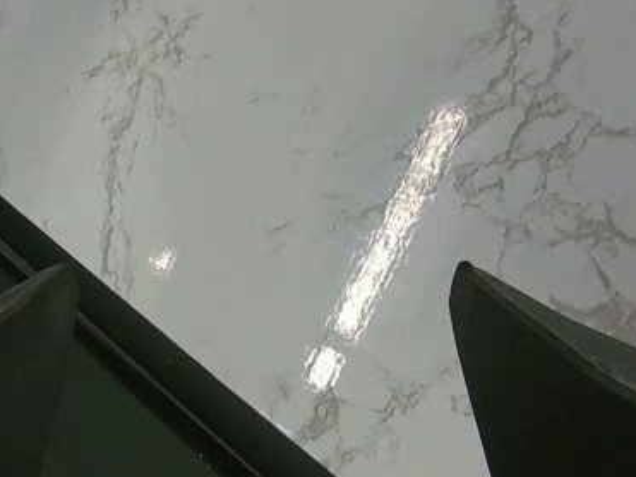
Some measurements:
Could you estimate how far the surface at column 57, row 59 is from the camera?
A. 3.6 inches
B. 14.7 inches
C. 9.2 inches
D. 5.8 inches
B
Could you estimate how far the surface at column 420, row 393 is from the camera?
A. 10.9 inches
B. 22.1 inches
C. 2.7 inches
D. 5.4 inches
A
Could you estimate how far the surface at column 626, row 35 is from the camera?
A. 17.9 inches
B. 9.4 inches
B
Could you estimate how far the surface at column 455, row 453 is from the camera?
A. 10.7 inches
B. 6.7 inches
A
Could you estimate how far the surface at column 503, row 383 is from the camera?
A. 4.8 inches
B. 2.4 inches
A
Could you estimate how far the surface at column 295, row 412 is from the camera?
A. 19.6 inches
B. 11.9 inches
B
